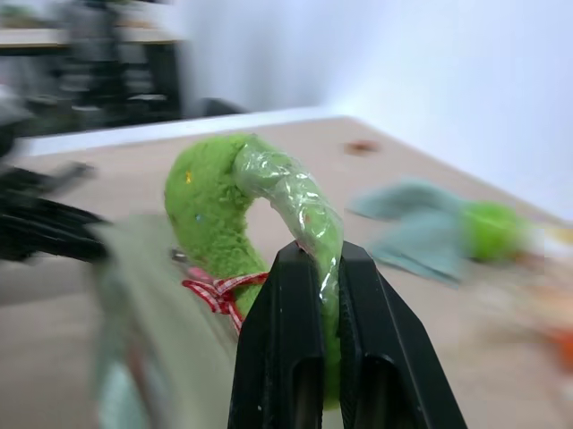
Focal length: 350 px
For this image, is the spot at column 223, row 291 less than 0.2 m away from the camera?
Yes
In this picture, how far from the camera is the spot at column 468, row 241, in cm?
42.0 cm
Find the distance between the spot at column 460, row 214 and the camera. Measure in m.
0.435 m
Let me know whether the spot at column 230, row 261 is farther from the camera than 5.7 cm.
Yes
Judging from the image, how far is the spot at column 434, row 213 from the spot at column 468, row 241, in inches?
2.0 in
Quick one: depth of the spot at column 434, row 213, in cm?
44.0 cm
